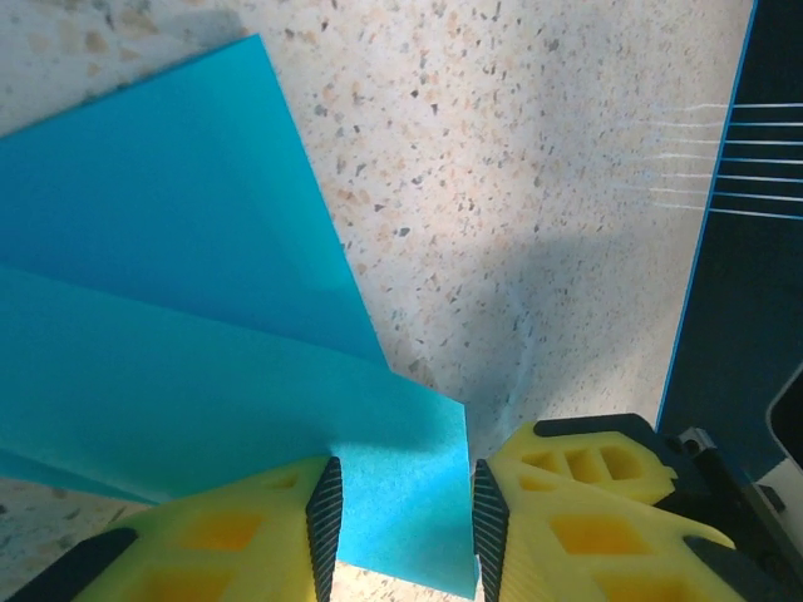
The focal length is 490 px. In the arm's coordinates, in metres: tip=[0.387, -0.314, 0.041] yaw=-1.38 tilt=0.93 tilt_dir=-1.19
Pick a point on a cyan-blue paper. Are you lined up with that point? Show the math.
Cyan-blue paper: pixel (168, 193)
Where the gripper would land, going straight down: (367, 459)
Gap right in the picture ≈ -0.025 m
Gap up in the picture ≈ 0.055 m
Picture right, in the arm's axes = (cos(yaw), sin(yaw)) = (cos(-1.38), sin(-1.38)) = (0.190, -0.982)
Picture up, in the arm's axes = (-sin(yaw), cos(yaw)) = (0.982, 0.190)
Move = gap right × picture right + gap up × picture up = -0.025 × (0.190, -0.982) + 0.055 × (0.982, 0.190) = (0.049, 0.035) m
New position = tip + move = (0.387, -0.314) + (0.049, 0.035) = (0.436, -0.279) m
Length of the move = √(0.049² + 0.035²) = 0.060 m
Lined up (within 0.02 m)? 0.060 ≥ 0.02, so no
